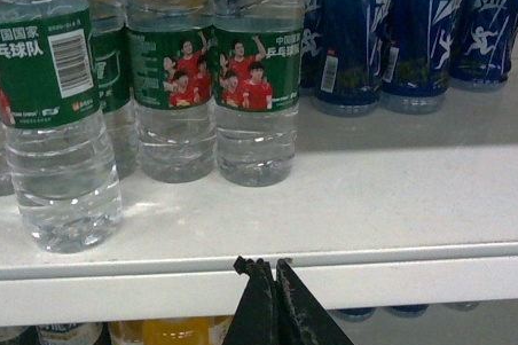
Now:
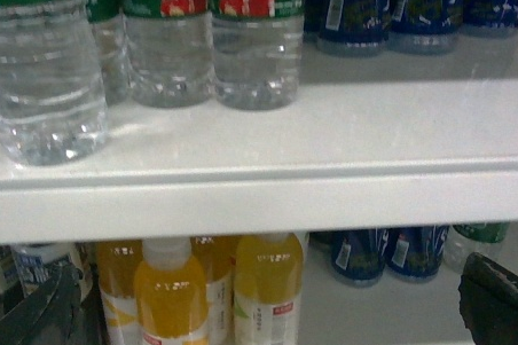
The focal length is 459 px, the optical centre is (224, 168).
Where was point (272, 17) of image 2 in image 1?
[269, 110]
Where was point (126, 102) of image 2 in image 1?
[136, 174]
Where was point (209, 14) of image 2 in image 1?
[212, 100]
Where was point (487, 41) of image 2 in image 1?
[473, 96]
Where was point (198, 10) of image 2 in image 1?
[203, 99]
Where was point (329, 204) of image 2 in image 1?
[319, 288]
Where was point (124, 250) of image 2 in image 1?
hidden
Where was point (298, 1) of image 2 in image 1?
[293, 94]
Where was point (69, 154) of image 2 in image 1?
[88, 241]
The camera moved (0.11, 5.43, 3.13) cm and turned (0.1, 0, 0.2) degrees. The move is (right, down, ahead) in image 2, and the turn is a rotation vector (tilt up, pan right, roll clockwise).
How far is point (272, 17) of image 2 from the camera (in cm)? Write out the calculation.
In image 1: (269, 110)
Lens distortion: small
With the camera's turn undone = (269, 110) rotated by (-0.1, 0, -0.2) degrees = (269, 111)
Shift in y = 111 - 17 = 94 px
Pixels from centre = 111 - 168 = -57 px
Depth = (focal length * move down - pixels from centre * move ahead) / shift = (459 * 5.43 - (-57) * 3.13) / 94 = (2492.37 - (-178.41)) / 94 = 2670.78 / 94 = 28.4 cm
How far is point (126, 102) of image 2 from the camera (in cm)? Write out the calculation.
In image 1: (136, 174)
Lens distortion: small
With the camera's turn undone = (136, 174) rotated by (-0.1, 0, -0.2) degrees = (136, 175)
Shift in y = 175 - 102 = 73 px
Pixels from centre = 175 - 168 = 7 px
Depth = (focal length * move down - pixels from centre * move ahead) / shift = (459 * 5.43 - 7 * 3.13) / 73 = (2492.37 - 21.91) / 73 = 2470.46 / 73 = 33.8 cm
